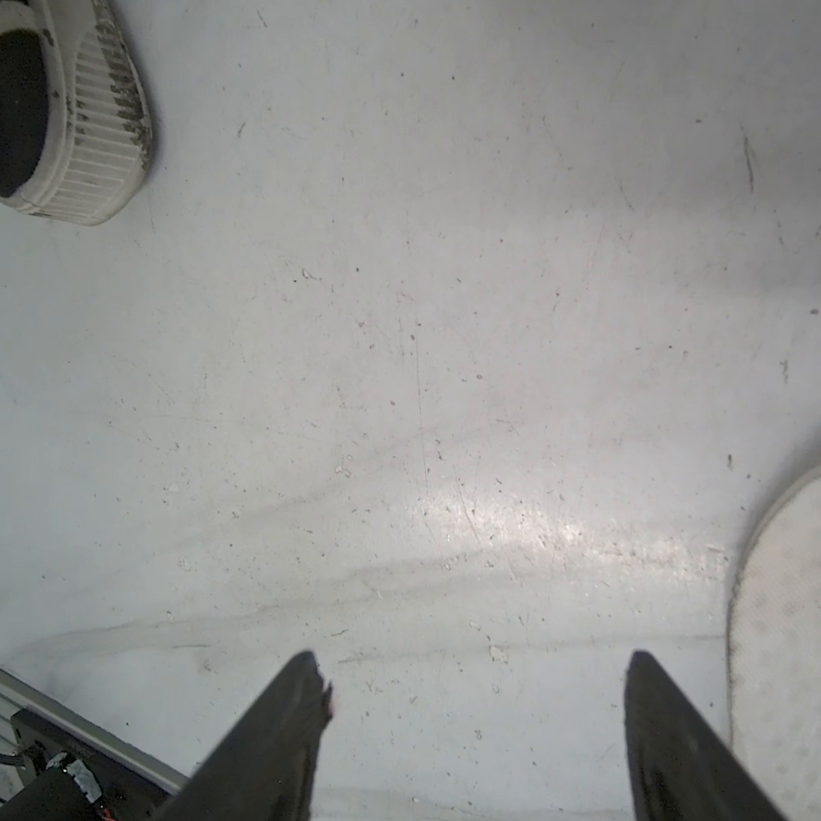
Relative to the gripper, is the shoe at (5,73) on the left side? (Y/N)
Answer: Y
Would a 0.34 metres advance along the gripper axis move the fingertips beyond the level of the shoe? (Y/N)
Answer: Y
